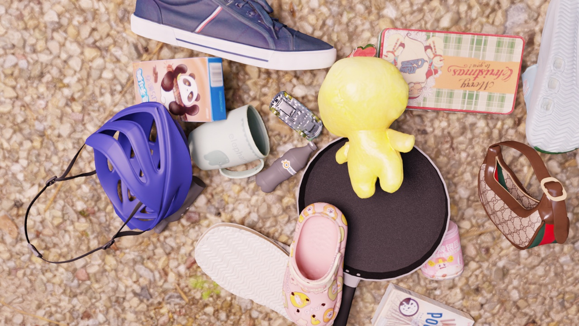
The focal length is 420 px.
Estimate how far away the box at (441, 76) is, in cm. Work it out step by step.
Edge pixels: (376, 55), (521, 63)
True size ≈ 21.3 cm
Size in pixels = √((521 − 376)² + (63 − 55)²) = 145 px
Distance from the camera = focal length × true size / size in pixels = 420 × 21.3 / 145 = 61.7 cm
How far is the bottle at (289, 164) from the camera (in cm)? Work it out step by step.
Edge pixels: (259, 187), (315, 144)
True size ≈ 11.0 cm
Size in pixels = √((315 − 259)² + (187 − 144)²) = 71 px
Distance from the camera = focal length × true size / size in pixels = 420 × 11.0 / 71 = 65.1 cm
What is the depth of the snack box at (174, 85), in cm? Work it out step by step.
Edge pixels: (134, 88), (224, 88)
True size ≈ 13.0 cm
Size in pixels = 224 − 134 = 90 px
Distance from the camera = focal length × true size / size in pixels = 420 × 13.0 / 90 = 60.7 cm
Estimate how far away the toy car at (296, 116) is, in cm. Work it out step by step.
Edge pixels: (273, 97), (320, 133)
True size ≈ 9.1 cm
Size in pixels = √((320 − 273)² + (133 − 97)²) = 59 px
Distance from the camera = focal length × true size / size in pixels = 420 × 9.1 / 59 = 64.8 cm
